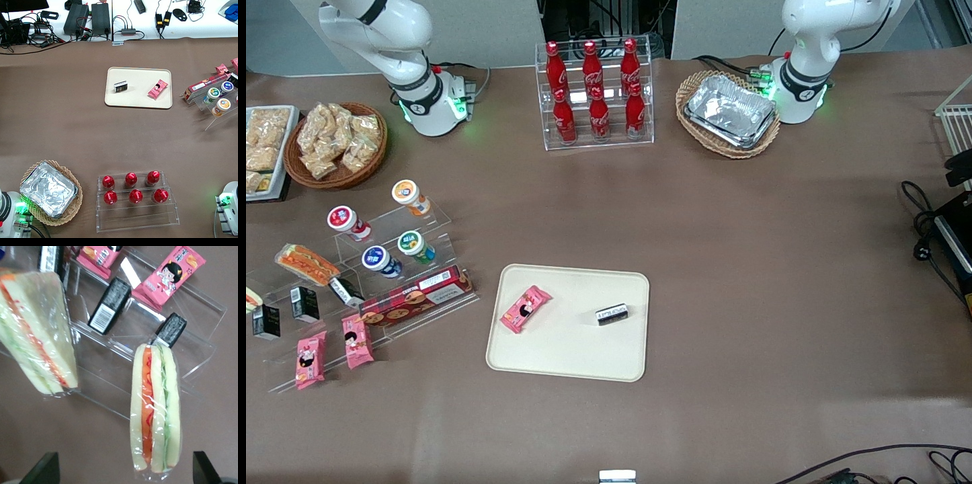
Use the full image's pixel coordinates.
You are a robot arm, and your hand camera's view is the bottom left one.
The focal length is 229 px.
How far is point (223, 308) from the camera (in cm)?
44.9
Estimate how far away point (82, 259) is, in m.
0.369
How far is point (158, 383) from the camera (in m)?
0.247
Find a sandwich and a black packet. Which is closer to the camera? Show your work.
Sandwich: pixel (155, 406), depth ≈ 23.4 cm
Black packet: pixel (170, 330), depth ≈ 30.5 cm
Depths: 23.4 < 30.5
Answer: sandwich
